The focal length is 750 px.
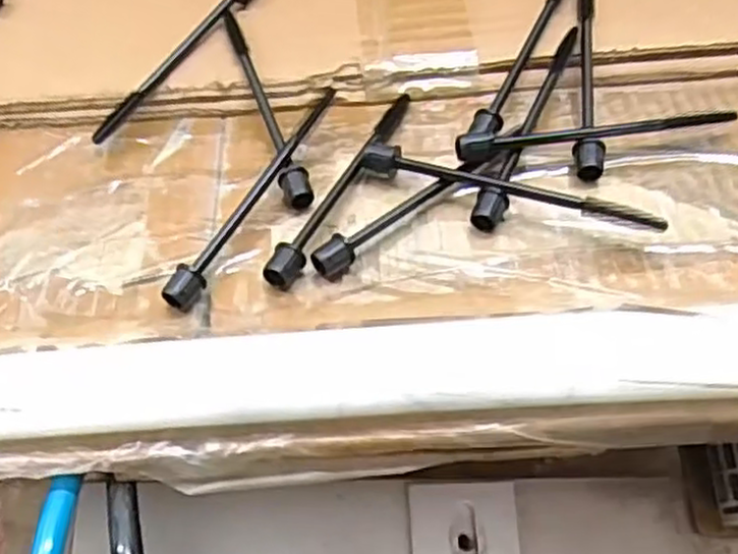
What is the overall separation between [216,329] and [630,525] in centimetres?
16.7

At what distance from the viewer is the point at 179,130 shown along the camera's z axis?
0.945 ft

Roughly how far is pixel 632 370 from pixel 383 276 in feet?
0.26

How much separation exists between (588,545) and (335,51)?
0.21 meters

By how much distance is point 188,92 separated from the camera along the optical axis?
29.0 centimetres

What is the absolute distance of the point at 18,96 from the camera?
29.2cm

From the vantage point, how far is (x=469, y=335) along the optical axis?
0.21m

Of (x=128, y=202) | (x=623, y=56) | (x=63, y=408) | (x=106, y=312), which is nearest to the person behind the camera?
(x=63, y=408)

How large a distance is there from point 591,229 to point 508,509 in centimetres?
10.2

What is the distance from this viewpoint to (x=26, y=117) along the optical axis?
291 mm

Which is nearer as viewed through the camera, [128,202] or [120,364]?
[120,364]

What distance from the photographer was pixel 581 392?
20.4 cm

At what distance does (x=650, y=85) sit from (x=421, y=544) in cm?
19.4

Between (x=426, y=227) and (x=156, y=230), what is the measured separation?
0.304 ft

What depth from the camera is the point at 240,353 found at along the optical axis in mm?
212

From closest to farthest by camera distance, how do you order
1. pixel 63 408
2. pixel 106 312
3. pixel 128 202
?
pixel 63 408
pixel 106 312
pixel 128 202

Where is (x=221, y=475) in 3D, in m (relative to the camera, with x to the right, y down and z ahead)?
(-0.041, 0.055, 0.206)

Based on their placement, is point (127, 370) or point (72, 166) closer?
point (127, 370)

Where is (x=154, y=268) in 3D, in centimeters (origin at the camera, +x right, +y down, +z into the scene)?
(-7.1, -0.3, 24.7)

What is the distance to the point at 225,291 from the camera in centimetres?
24.0

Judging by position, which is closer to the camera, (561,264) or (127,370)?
(127,370)

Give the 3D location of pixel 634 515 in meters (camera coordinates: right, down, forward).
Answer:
(0.097, 0.087, 0.279)

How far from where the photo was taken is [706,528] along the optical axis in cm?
27.3
